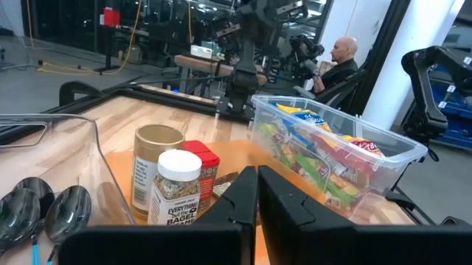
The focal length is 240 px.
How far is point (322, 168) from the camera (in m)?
0.354
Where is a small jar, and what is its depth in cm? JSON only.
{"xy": [175, 182], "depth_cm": 24.1}
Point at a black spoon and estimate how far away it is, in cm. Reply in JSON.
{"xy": [20, 202], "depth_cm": 25.1}
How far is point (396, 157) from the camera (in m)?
0.295
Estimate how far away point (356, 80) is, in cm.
70.9
